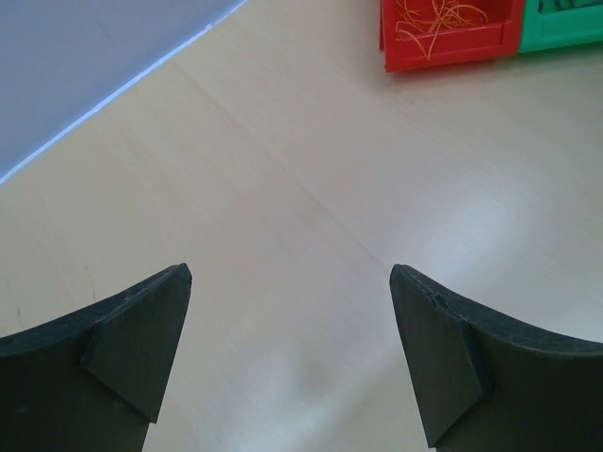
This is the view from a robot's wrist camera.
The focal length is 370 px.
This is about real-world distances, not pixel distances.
**Based on this photo, what's the distance between point column 456, row 30 and point column 460, row 411?**
34.2 cm.

**Given point column 456, row 30 and point column 460, row 411, return the one closer to the camera.**
Point column 460, row 411.

**How far is point column 453, row 306 from point column 405, row 108?**
30.7 cm.

**Distance from camera to point column 181, row 15 minus distance to point column 405, row 108: what is it?**
6.8 cm.

**Point column 88, row 425 and point column 553, row 288: which one is nearer to the camera?**
Point column 88, row 425.

